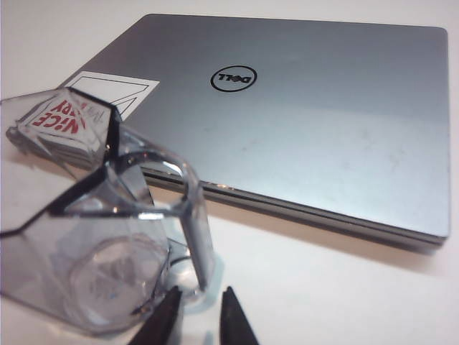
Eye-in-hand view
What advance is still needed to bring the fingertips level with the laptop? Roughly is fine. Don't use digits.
Six inches.
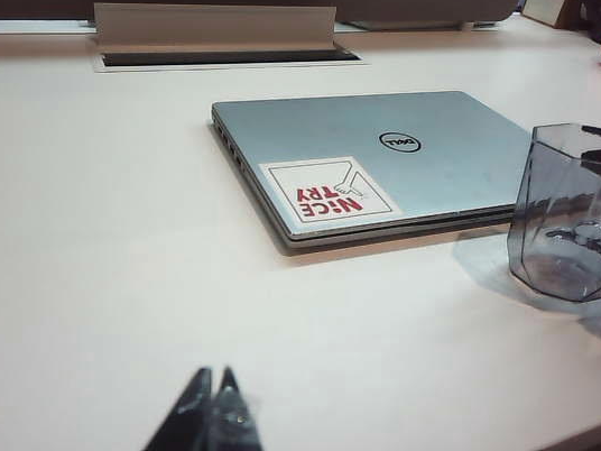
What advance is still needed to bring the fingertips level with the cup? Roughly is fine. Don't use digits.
Eight inches.
